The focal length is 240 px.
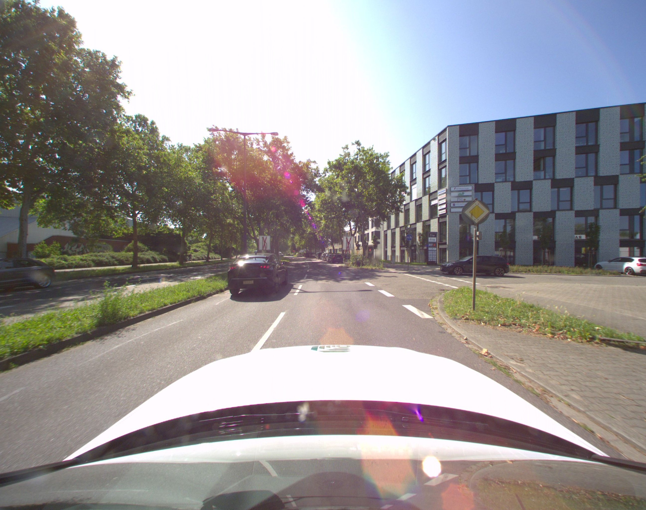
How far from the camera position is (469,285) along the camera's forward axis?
462 inches

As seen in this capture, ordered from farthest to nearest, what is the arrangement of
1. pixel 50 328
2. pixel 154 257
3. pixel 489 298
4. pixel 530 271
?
pixel 154 257
pixel 530 271
pixel 489 298
pixel 50 328

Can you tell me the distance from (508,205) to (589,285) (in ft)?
71.5

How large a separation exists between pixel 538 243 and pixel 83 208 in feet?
154

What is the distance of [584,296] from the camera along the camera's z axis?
8265mm

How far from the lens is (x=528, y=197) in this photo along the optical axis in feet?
107

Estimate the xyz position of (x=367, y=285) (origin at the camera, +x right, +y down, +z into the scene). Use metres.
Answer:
(1.99, 1.53, 11.95)

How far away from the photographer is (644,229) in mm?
26667

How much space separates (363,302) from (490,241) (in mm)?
29613

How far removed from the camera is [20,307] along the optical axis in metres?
7.49

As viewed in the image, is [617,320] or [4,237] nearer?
[617,320]

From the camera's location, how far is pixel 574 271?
61.9 feet

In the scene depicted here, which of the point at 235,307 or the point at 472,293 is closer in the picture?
the point at 235,307

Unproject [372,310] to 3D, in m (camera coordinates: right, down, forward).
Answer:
(1.23, 1.52, 6.58)

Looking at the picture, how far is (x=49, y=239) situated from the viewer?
3041 cm

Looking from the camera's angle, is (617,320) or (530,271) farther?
(530,271)

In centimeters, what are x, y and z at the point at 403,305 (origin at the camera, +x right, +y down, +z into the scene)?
(224, 150, 712)

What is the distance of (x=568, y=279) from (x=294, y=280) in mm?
16871

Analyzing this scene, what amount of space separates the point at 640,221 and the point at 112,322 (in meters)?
45.5

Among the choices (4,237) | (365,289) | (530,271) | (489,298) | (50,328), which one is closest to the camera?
(50,328)

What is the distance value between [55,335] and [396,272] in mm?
18362

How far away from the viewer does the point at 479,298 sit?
301 inches

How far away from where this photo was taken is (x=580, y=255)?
32.0 metres
